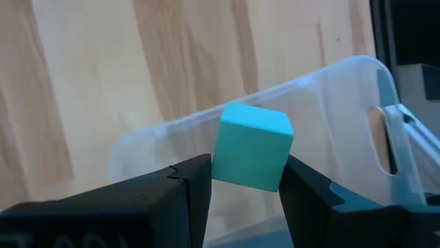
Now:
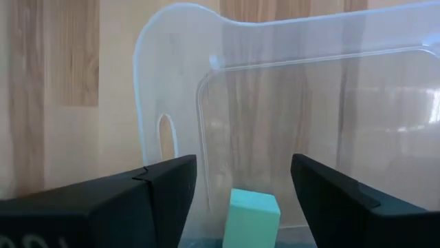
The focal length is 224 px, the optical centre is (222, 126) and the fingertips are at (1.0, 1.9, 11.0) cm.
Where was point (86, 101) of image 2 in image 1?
[63, 176]
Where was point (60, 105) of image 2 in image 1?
[43, 184]
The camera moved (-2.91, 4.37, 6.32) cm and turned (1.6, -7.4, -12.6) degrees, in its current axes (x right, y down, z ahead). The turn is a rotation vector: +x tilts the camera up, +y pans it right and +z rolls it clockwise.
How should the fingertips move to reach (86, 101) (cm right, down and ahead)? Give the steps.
In image 1: (63, 176)
Lens distortion: small
With the camera's turn undone = (63, 176) rotated by (-1.6, 7.4, 12.6) degrees = (95, 148)
Shift in y = 148 − 101 = 47 px
Pixels from centre = 148 − 126 = 22 px
Depth = (focal length × move down − pixels from centre × move ahead) ÷ shift = (224 × 4.37 − 22 × 6.32) ÷ 47 = (978.88 − 139.04) ÷ 47 = 839.84 ÷ 47 = 17.9 cm
Right of the camera = (x − centre x) × depth ÷ focal length = (86 − 222) × 17.9 ÷ 224 = -10.9 cm
Down from the camera = (y − centre y) × depth ÷ focal length = (101 − 126) × 17.9 ÷ 224 = -2.0 cm
From the fingertips = (right, down, depth) − fingertips = (-10.9, -2.0, 17.9) − (1.0, 1.9, 11.0) = (-11.9, -3.9, 6.9) cm
Is that point where the fingertips would close? no
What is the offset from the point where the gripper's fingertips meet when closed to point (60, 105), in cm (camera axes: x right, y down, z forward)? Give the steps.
In image 1: (43, 184)
Lens distortion: small
With the camera's turn undone = (43, 184) rotated by (-1.6, 7.4, 12.6) degrees = (77, 151)
Shift in y = 151 − 105 = 46 px
Pixels from centre = 151 − 126 = 25 px
Depth = (focal length × move down − pixels from centre × move ahead) ÷ shift = (224 × 4.37 − 25 × 6.32) ÷ 46 = (978.88 − 158) ÷ 46 = 820.88 ÷ 46 = 17.8 cm
Right of the camera = (x − centre x) × depth ÷ focal length = (60 − 222) × 17.8 ÷ 224 = -12.9 cm
Down from the camera = (y − centre y) × depth ÷ focal length = (105 − 126) × 17.8 ÷ 224 = -1.7 cm
From the fingertips = (right, down, depth) − fingertips = (-12.9, -1.7, 17.8) − (1.0, 1.9, 11.0) = (-13.9, -3.6, 6.8) cm
Is that point where the fingertips would close? no
